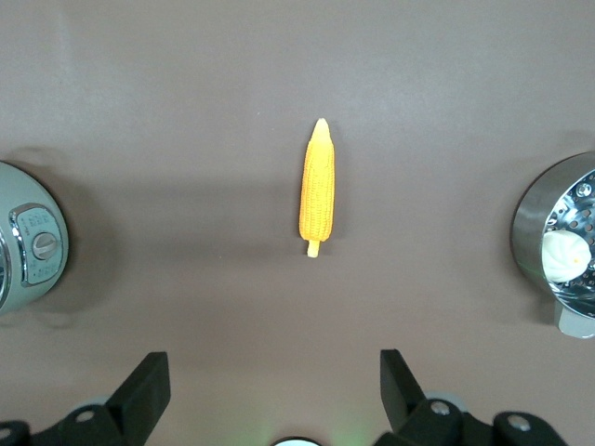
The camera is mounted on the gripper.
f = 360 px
The off-center distance of the corn from the gripper centerline is four centimetres right.
Along where the gripper points, the separation between its tips and the corn is thirty-seven centimetres.
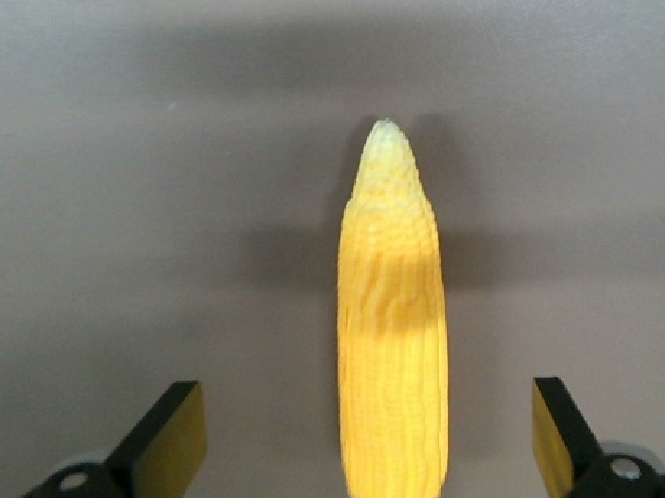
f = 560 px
Along where the gripper points, the separation between its tips and the corn is six centimetres.
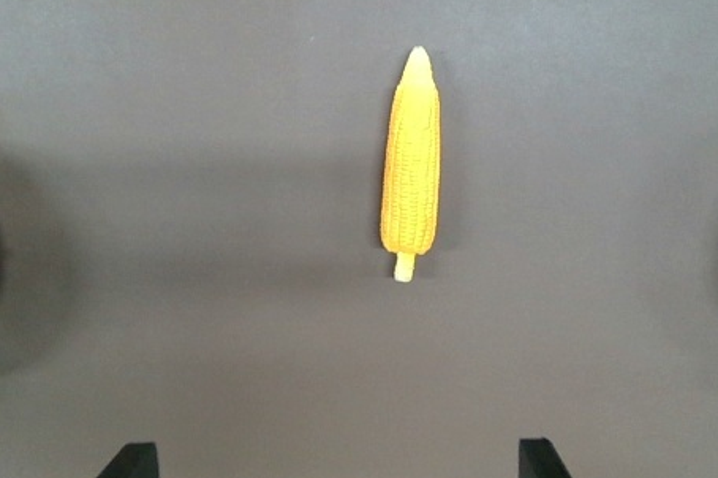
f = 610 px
Along where the gripper points, the separation between its tips and the corn is thirty-eight centimetres.
